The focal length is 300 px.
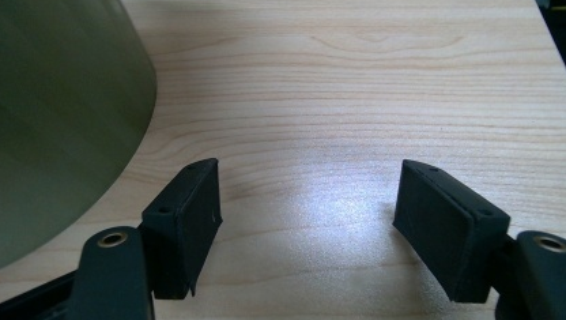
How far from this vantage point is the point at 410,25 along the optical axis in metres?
0.162

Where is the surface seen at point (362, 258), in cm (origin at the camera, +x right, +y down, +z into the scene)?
(2.9, 3.5, 10.6)

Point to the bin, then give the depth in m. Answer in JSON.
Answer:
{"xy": [56, 119], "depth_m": 0.101}

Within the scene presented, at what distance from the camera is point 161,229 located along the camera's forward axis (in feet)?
0.211

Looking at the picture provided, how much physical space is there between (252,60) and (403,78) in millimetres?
79

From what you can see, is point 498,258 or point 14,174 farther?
point 14,174

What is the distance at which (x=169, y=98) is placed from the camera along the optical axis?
0.156 m

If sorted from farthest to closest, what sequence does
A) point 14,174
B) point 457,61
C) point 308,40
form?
point 308,40, point 457,61, point 14,174

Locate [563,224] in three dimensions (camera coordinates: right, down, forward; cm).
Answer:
(9.9, 2.2, 10.4)

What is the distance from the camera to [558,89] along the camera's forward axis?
0.131m

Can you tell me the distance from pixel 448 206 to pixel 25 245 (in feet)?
0.501

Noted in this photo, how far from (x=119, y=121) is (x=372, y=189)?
0.111 m

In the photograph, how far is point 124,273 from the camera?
0.053 metres

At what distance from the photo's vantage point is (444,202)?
6.9 cm

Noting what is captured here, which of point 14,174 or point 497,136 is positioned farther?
point 497,136

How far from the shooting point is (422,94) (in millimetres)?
138

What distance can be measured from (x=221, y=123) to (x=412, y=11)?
4.93 inches

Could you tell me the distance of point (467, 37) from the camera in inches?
5.99
